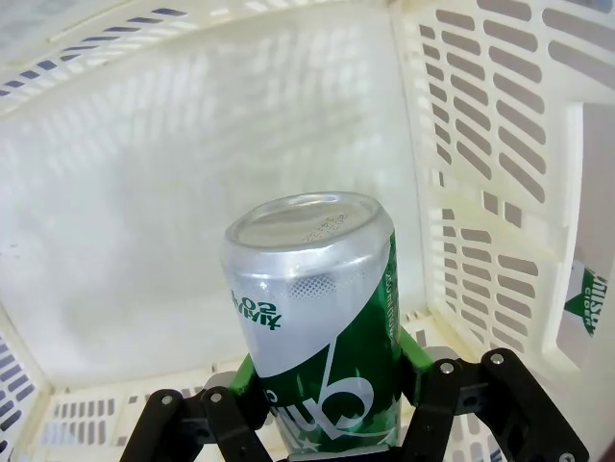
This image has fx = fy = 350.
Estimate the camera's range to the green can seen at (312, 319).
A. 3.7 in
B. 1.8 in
A.
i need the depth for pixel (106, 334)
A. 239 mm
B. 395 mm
A.
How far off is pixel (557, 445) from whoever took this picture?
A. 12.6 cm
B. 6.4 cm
B.
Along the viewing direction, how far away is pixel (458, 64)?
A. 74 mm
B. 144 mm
B.
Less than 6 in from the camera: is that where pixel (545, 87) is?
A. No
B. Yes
B.
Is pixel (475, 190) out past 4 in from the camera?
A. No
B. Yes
B.
